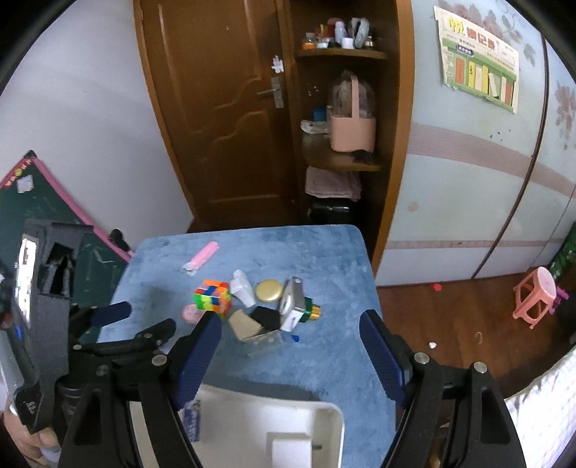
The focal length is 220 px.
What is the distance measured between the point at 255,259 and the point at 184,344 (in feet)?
1.38

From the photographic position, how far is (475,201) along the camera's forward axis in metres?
0.68

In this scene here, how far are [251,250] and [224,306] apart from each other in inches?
6.58

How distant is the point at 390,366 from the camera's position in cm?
7.5

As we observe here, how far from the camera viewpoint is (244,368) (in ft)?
1.10

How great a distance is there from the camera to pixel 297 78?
873mm

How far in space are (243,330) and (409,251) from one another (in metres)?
0.86

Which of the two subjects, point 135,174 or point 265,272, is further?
point 135,174

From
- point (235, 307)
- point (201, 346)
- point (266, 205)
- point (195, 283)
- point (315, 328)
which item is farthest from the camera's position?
point (266, 205)

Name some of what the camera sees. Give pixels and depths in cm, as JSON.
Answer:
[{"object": "white bin", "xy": [335, 414], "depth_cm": 23.5}]

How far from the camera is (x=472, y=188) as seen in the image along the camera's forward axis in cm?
63.4

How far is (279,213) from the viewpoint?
1.58 m

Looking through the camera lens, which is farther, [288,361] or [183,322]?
[183,322]

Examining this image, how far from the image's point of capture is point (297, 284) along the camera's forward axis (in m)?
0.38

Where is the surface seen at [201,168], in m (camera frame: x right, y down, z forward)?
(-0.602, -0.571, 1.317)

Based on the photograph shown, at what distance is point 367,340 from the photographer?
10.0 centimetres

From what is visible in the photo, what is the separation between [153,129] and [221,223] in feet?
2.90

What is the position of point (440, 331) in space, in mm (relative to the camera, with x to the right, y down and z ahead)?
(773, 396, 915)
